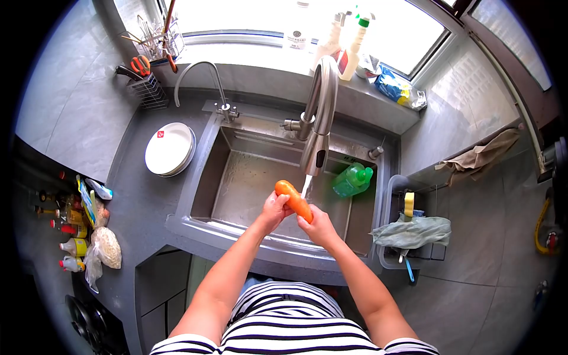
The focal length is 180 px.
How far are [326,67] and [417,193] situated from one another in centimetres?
54.7

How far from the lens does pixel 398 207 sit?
0.58 m

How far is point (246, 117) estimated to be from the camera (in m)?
0.67

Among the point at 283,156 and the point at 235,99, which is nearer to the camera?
the point at 235,99

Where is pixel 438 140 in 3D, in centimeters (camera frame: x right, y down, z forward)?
(47.2, -14.1, 42.7)

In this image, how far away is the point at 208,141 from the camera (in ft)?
1.99

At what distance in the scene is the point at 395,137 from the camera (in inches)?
26.48

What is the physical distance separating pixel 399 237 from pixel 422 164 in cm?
25.5

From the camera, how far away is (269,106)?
2.178 feet

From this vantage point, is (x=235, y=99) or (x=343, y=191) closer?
(x=235, y=99)

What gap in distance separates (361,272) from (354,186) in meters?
0.38

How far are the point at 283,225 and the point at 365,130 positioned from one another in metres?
0.53

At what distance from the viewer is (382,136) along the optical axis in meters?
0.69

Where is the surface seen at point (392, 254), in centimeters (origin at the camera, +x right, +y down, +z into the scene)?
(35.9, 24.8, 53.8)

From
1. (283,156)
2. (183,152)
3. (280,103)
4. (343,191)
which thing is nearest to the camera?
(183,152)

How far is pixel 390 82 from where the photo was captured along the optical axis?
0.49 metres

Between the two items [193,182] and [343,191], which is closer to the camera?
[193,182]

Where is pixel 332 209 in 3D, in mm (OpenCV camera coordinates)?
(255, 154, 1081)

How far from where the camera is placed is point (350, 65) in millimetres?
443

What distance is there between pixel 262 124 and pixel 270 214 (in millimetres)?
377

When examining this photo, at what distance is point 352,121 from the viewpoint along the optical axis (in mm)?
664

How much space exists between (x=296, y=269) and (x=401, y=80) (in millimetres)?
780

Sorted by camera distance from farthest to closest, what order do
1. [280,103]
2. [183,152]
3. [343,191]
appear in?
[343,191] > [280,103] > [183,152]
